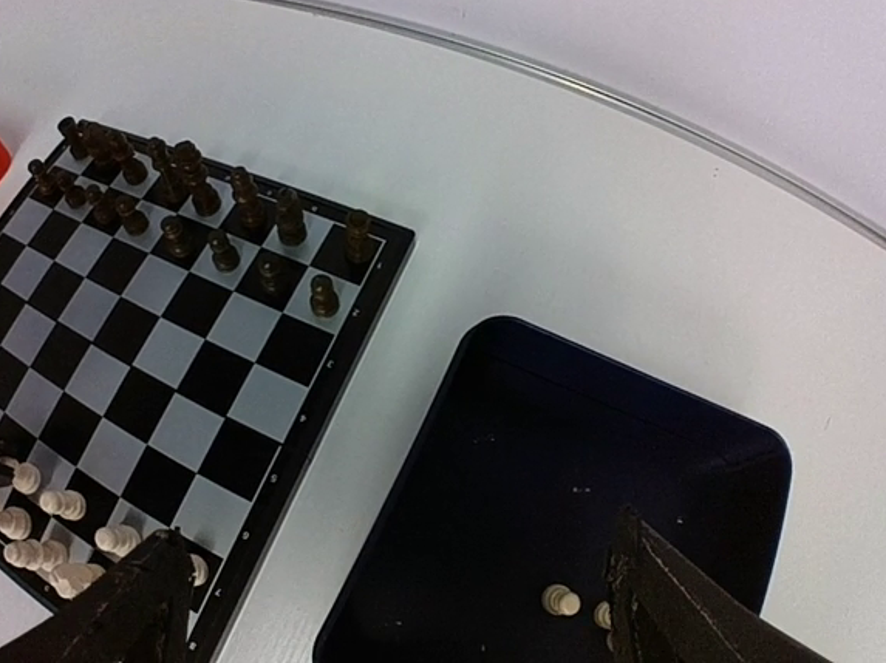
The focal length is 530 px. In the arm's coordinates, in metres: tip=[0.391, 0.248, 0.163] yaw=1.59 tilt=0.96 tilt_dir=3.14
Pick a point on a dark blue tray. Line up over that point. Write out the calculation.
Dark blue tray: at (534, 464)
Where the gripper would land: (386, 559)
Offset right in the image ~ 0.078 m
Offset up in the image ~ 0.047 m
Image right, in the arm's axes = (cos(yaw), sin(yaw)) = (cos(1.59), sin(1.59)) = (-0.019, 1.000)
Image up, in the arm's axes = (-sin(yaw), cos(yaw)) = (-1.000, -0.019)
Move = offset right * image right + offset up * image up = 0.078 * (-0.019, 1.000) + 0.047 * (-1.000, -0.019) = (-0.048, 0.077) m
New position = tip + move = (0.391, 0.248) + (-0.048, 0.077) = (0.343, 0.325) m
Distance to move = sqrt((-0.048)**2 + 0.077**2) = 0.091 m
Lined up before moving (within 0.02 m)? 0.091 >= 0.02, so no
